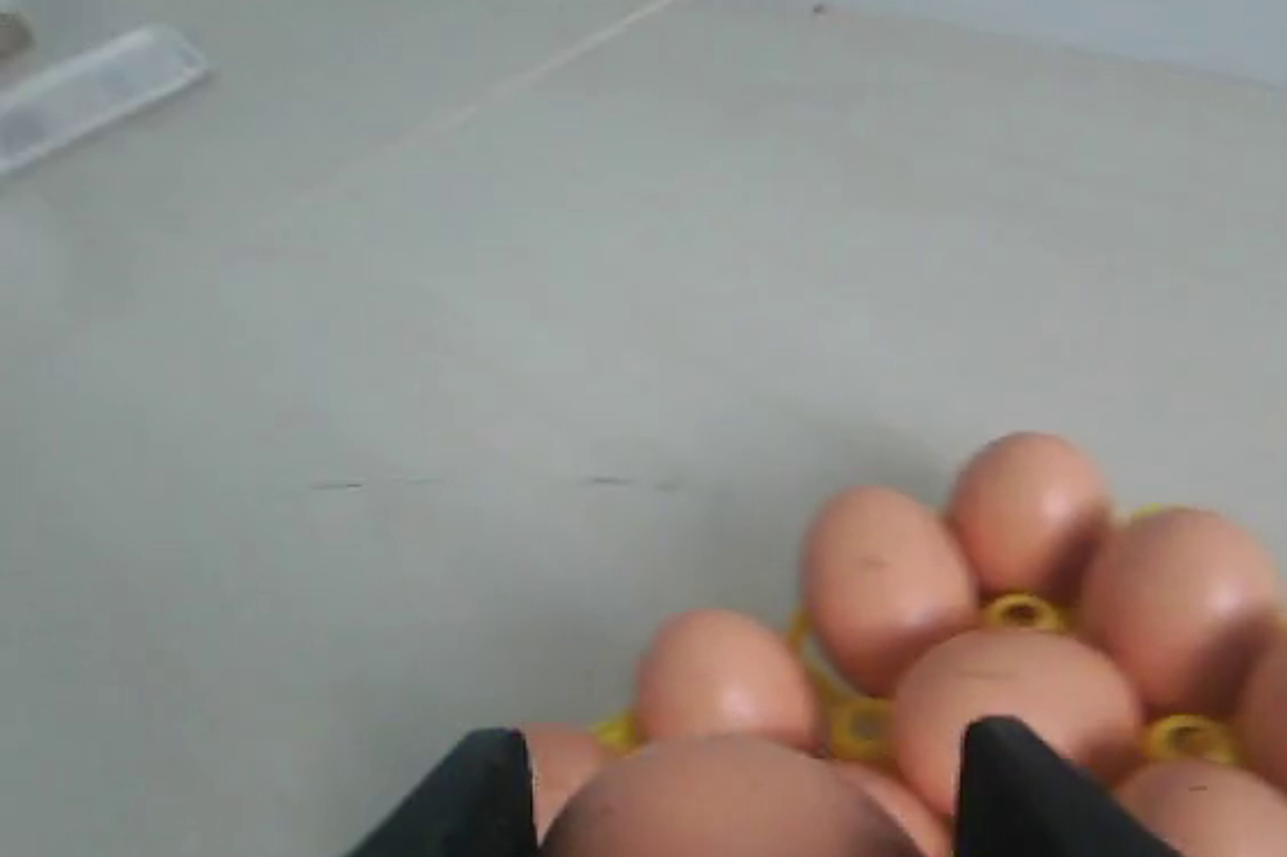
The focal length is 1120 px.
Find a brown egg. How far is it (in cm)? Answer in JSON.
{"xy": [1180, 590], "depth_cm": 24.3}
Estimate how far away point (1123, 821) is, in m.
0.093
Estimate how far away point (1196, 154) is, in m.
0.486
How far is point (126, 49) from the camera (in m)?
0.970
